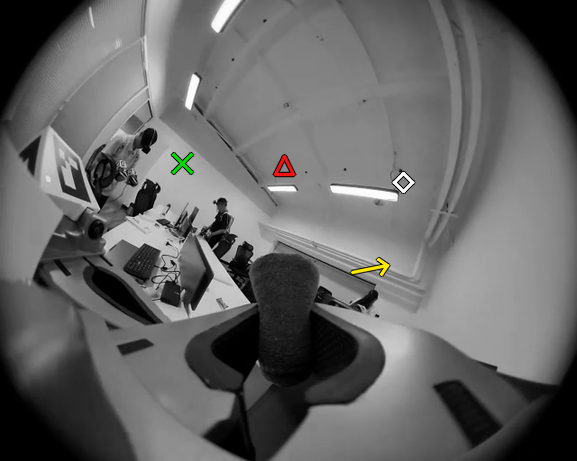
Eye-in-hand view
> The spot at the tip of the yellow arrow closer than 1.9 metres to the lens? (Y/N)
N.
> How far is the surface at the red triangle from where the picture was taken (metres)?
3.61
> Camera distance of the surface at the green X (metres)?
3.08
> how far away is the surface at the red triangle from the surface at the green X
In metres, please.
2.98
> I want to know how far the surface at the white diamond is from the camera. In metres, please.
1.95
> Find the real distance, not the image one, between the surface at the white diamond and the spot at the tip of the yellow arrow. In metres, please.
1.63
